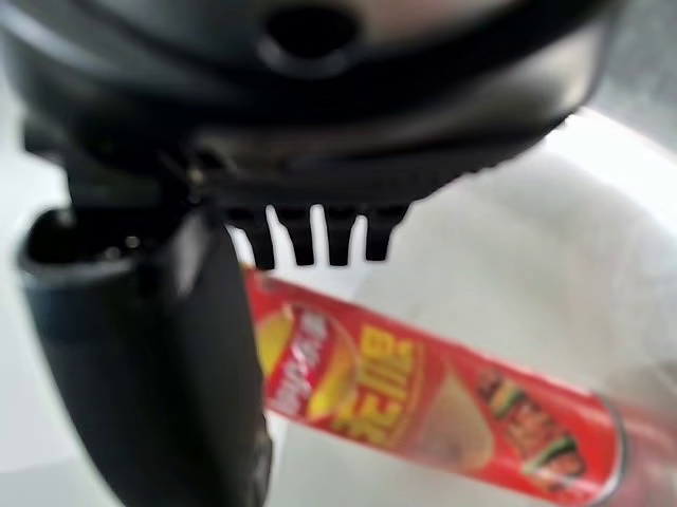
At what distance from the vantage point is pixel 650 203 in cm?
19.7

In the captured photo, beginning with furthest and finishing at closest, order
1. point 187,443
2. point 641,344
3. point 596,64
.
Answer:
point 641,344
point 187,443
point 596,64

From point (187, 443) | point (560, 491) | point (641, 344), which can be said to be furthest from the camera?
point (641, 344)

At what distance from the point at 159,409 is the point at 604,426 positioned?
0.168m

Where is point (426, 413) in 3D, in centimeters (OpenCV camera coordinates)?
(3.6, 6.0, 12.9)

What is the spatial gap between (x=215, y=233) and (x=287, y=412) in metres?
0.086

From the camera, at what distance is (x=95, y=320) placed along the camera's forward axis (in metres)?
0.060

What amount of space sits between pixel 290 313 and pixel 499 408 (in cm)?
9.5

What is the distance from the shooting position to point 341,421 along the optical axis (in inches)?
5.10

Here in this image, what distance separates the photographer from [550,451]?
13.0cm

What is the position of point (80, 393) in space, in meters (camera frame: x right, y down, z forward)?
(-0.054, 0.027, 0.067)

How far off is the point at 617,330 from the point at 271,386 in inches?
8.54

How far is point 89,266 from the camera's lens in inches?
2.31

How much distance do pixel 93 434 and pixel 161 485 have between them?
0.021 metres

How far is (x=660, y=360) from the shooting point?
186 millimetres

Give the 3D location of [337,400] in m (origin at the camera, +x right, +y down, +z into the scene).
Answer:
(0.000, 0.055, 0.129)

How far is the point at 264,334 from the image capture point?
12.6 centimetres

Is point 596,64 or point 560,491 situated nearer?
point 596,64

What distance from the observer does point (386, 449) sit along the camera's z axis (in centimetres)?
13.2

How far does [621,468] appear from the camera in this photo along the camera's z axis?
0.126 metres

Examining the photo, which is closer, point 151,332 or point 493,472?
point 151,332
